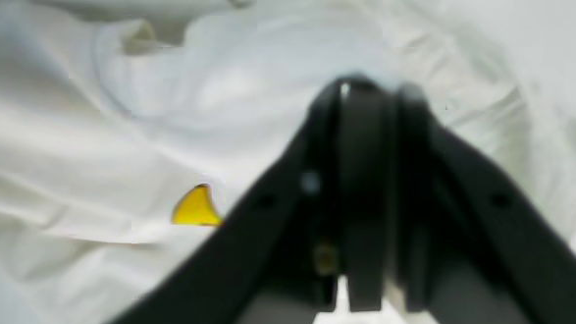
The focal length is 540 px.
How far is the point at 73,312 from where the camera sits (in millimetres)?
337

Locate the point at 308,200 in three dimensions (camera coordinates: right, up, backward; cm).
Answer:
(0.4, -0.6, -9.0)

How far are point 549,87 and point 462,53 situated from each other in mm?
72

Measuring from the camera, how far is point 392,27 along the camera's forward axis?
0.383 m

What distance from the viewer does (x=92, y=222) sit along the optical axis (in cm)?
34.2

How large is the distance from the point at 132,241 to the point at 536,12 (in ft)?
1.092

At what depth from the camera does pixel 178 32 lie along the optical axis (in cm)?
36.9

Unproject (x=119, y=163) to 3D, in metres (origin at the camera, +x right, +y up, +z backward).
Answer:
(-0.092, 0.000, -0.325)

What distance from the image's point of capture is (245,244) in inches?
3.05

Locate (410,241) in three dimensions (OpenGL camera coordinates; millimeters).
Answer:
(23, -14, -97)

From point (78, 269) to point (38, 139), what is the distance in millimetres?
79

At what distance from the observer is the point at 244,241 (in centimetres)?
7.8

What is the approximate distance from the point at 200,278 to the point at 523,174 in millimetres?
344

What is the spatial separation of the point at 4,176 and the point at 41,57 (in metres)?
0.073

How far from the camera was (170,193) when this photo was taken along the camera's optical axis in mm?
320

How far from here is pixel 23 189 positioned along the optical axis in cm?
34.7

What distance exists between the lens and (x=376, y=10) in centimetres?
38.6

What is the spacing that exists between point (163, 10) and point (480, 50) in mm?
225
